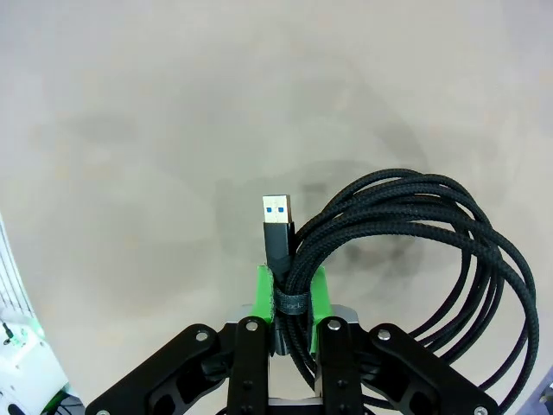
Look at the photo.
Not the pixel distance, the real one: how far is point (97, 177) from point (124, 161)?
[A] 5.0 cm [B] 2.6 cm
B
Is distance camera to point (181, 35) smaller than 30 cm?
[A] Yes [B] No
A
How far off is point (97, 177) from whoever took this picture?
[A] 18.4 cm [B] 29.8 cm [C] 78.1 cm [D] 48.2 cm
A
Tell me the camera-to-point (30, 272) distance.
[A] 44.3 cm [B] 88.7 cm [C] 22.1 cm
C
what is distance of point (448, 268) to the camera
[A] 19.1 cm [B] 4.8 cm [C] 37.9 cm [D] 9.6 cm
A
